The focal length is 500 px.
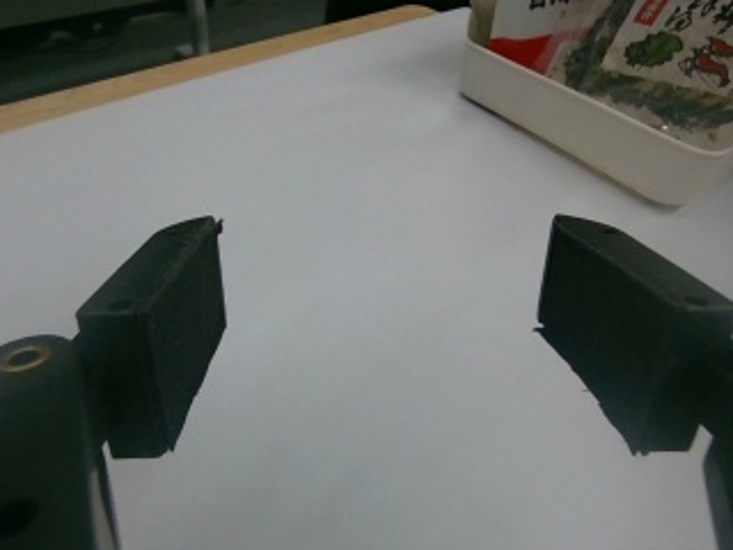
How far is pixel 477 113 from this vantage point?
17.12 inches

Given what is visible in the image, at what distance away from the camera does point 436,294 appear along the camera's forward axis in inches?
11.01

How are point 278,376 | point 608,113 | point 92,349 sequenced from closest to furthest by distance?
1. point 92,349
2. point 278,376
3. point 608,113

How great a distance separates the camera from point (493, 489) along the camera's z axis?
206 millimetres

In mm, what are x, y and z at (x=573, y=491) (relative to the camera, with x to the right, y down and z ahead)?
(87, 91, 211)

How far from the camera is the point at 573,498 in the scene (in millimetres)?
209

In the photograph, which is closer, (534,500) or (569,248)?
(569,248)

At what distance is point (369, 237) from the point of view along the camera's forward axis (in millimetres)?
305

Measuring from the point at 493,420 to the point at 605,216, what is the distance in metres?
0.20

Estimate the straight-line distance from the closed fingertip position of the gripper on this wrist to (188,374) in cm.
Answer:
4.5

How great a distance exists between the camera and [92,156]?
1.071 feet

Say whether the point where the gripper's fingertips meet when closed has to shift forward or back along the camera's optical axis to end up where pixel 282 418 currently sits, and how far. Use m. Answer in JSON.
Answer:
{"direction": "forward", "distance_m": 0.107}

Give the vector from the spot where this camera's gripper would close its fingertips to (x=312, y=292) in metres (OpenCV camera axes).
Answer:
(-0.031, 0.014, 0.161)

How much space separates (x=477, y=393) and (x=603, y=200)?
0.679ft

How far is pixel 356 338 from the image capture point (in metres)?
0.25

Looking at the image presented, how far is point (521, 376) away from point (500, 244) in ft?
0.32

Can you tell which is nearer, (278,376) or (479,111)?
(278,376)

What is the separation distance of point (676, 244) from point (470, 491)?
0.24 m

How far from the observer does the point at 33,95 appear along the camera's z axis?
156.5cm

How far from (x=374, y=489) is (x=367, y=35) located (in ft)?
1.57

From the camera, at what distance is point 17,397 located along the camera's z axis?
0.06 metres

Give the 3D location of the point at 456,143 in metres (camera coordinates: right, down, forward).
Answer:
(0.071, -0.104, 0.395)

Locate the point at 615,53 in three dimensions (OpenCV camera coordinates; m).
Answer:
(0.191, -0.170, 0.385)

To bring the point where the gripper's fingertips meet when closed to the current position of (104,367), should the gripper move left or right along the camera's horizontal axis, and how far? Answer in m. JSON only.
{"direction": "left", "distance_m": 0.041}

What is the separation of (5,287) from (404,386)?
0.671 feet

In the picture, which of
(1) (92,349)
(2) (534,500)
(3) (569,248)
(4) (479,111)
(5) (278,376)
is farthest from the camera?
(4) (479,111)
